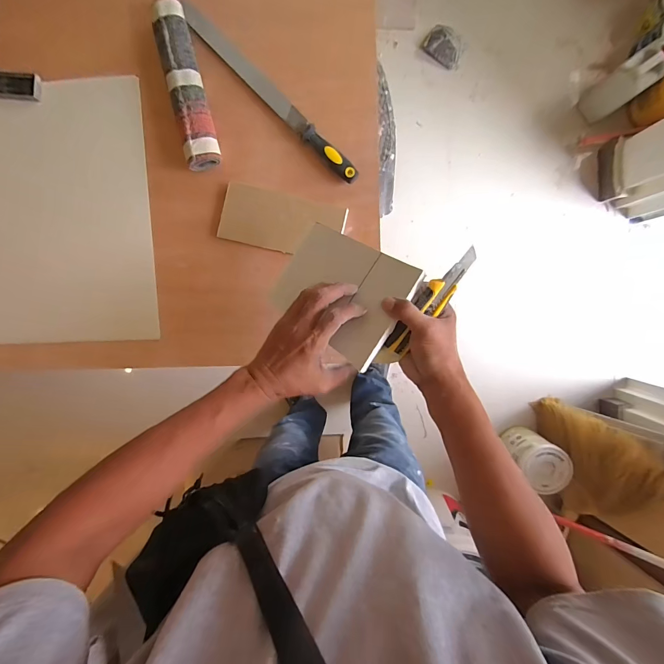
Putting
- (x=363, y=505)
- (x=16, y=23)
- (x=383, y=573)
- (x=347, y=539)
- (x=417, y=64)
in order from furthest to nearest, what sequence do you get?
1. (x=417, y=64)
2. (x=16, y=23)
3. (x=363, y=505)
4. (x=347, y=539)
5. (x=383, y=573)

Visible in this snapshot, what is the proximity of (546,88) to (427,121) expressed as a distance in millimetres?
463

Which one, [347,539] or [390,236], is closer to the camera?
[347,539]

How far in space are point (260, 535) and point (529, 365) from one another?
1.60 metres

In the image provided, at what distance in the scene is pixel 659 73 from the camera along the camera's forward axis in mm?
1128

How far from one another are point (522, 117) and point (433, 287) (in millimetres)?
1398

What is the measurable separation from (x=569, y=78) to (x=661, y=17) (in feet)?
1.06

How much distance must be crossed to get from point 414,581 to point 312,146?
0.59 m

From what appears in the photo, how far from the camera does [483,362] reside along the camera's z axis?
169.4cm

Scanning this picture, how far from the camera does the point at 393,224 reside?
1.39 meters

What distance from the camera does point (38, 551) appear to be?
0.27 metres

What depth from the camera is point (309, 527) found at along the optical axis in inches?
13.77

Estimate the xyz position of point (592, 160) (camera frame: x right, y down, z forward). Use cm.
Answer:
(101.4, -66.7, 133.4)

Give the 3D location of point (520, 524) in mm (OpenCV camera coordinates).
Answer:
(191, 195, 347)

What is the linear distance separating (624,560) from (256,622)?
141.2 cm

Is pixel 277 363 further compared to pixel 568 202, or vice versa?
pixel 568 202

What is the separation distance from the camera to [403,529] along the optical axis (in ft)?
1.16

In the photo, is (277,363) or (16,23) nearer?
(277,363)

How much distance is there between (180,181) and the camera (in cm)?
60.1

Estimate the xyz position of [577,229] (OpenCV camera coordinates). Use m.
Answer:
(1.041, -0.434, 1.450)

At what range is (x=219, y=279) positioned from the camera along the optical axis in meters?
0.62

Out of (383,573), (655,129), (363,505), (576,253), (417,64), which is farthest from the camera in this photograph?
(576,253)

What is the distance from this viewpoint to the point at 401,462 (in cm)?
64.2
